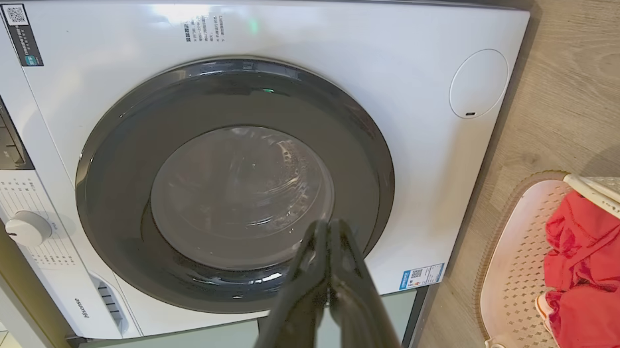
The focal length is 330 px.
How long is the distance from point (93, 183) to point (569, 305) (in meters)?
0.67

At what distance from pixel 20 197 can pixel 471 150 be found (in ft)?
2.42

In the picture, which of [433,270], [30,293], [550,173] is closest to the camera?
[550,173]

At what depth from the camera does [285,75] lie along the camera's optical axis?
0.42 meters

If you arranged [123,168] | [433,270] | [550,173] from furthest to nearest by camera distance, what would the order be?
[433,270] > [123,168] > [550,173]

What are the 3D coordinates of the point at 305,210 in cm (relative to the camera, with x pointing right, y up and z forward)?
(-1.0, -6.8, 61.0)

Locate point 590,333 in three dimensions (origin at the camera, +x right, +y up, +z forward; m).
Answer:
(0.354, -0.202, 0.386)

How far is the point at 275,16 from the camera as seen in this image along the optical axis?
42.7 cm

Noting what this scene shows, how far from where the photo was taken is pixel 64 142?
0.46 m

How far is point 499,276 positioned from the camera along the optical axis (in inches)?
18.57

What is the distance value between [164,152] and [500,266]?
51.0 cm

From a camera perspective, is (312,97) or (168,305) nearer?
(312,97)

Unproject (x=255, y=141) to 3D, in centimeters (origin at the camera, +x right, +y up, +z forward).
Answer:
(-8.6, 5.1, 51.9)

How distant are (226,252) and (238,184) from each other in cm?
14.7

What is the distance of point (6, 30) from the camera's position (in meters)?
0.39

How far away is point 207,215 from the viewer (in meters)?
0.58

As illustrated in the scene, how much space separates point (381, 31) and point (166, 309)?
2.058 feet

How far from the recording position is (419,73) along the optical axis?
500mm

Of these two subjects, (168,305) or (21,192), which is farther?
(168,305)

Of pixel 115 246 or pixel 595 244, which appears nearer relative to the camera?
pixel 595 244

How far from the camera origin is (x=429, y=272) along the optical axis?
76.2 centimetres

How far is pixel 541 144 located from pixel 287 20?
45.0cm

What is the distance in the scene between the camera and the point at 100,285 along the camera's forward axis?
58.7 cm
